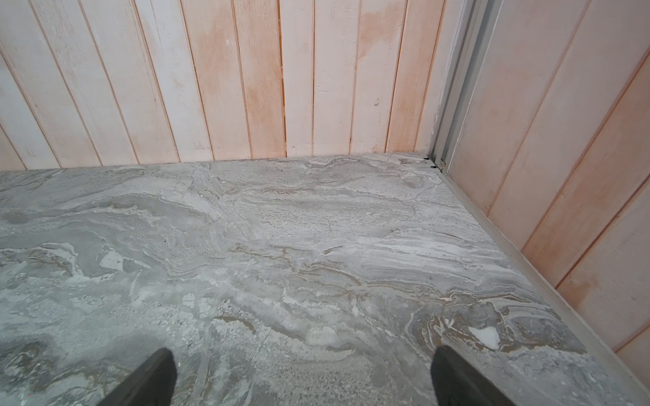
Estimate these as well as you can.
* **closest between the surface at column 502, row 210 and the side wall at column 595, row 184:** The side wall at column 595, row 184
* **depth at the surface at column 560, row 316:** 24 cm
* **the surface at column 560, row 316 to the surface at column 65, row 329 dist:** 42 cm
